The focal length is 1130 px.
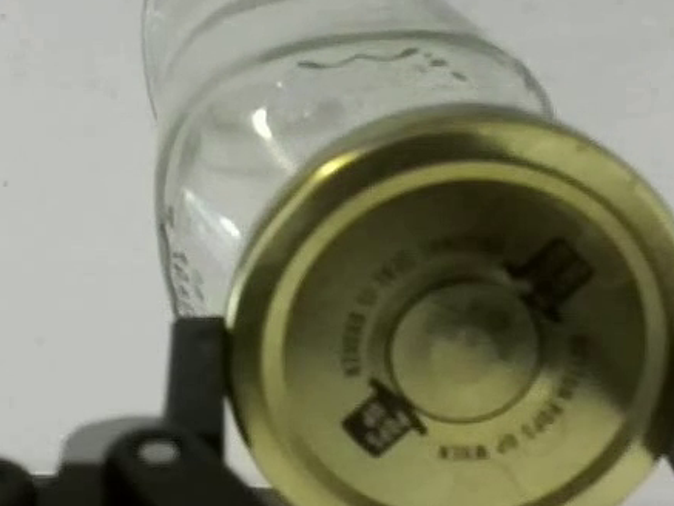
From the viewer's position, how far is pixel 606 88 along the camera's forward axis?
37.2 cm

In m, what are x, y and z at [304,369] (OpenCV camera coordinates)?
(-0.005, 0.016, 0.154)

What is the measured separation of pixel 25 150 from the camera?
0.35 metres

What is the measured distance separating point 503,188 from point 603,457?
3.9 cm

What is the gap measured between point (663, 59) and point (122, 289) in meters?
0.19

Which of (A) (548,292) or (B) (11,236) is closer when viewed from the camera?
(A) (548,292)

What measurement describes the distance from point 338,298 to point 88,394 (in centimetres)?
26.4

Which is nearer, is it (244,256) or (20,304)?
(244,256)

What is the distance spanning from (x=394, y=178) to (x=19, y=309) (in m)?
0.26

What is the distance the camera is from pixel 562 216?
0.15 metres

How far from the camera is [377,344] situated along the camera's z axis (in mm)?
155

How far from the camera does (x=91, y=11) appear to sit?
13.01 inches

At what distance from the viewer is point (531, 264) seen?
0.506 ft

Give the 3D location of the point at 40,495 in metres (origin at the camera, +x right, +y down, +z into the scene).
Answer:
(-0.031, 0.026, 0.118)

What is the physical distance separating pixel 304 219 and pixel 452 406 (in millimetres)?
33

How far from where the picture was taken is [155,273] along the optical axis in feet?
1.24

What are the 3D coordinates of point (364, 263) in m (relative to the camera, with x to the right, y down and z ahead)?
(0.004, 0.001, 0.153)

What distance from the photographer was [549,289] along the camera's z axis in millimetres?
155

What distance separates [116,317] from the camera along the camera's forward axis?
38.4 cm

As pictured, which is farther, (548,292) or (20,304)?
(20,304)
